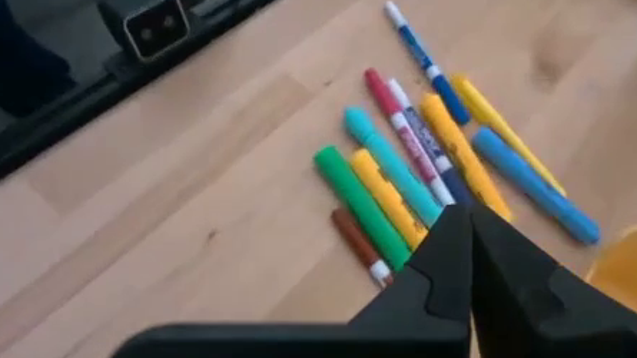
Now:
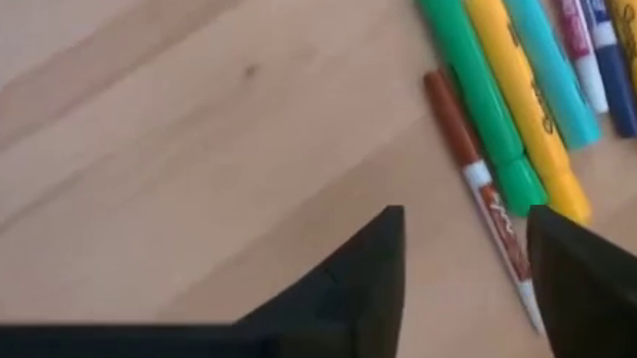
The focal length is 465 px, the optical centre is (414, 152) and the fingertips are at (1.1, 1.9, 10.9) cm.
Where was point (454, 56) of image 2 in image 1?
[349, 197]
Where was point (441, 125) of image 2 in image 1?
[348, 242]
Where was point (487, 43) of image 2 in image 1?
[368, 184]
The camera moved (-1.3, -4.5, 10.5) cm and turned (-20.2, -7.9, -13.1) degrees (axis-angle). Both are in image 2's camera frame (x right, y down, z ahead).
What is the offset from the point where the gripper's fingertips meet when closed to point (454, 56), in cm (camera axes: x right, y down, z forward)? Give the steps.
Same point in image 1: (349, 197)
Lens distortion: small
Corrected for the turn = (349, 197) rotated by (20.2, 7.9, 13.1) degrees = (423, 23)
Disparity in y = 23 - 56 = -33 px
Pixels from centre = 23 - 152 = -129 px
Depth = (focal length * move down - pixels from centre * move ahead) / disparity = (465 * (-4.5) - (-129) * 10.5) / (-33) = (-2092.5 - (-1354.5)) / (-33) = -738 / (-33) = 22.4 cm
Right of the camera = (x - centre x) * depth / focal length = (454 - 414) * 22.4 / 465 = 1.9 cm
Down from the camera = (y - centre y) * depth / focal length = (56 - 152) * 22.4 / 465 = -4.6 cm
Offset = (right, down, depth) - fingertips = (1.9, -4.6, 22.4) - (1.1, 1.9, 10.9) = (0.8, -6.5, 11.5) cm
Between the fingers? no
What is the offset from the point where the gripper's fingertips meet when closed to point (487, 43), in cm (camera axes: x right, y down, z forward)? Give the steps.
Same point in image 1: (368, 184)
Lens distortion: small
Corrected for the turn = (368, 184) rotated by (20.2, 7.9, 13.1) degrees = (445, 13)
Disparity in x = 445 - 487 = -42 px
Pixels from centre = 445 - 414 = 31 px
Depth = (focal length * move right - pixels from centre * move ahead) / disparity = (465 * (-1.3) - 31 * 10.5) / (-42) = (-604.5 - 325.5) / (-42) = -930 / (-42) = 22.1 cm
Right of the camera = (x - centre x) * depth / focal length = (487 - 414) * 22.1 / 465 = 3.5 cm
Down from the camera = (y - centre y) * depth / focal length = (43 - 152) * 22.1 / 465 = -5.2 cm
Offset = (right, down, depth) - fingertips = (3.5, -5.2, 22.1) - (1.1, 1.9, 10.9) = (2.4, -7.1, 11.2) cm
Between the fingers? no
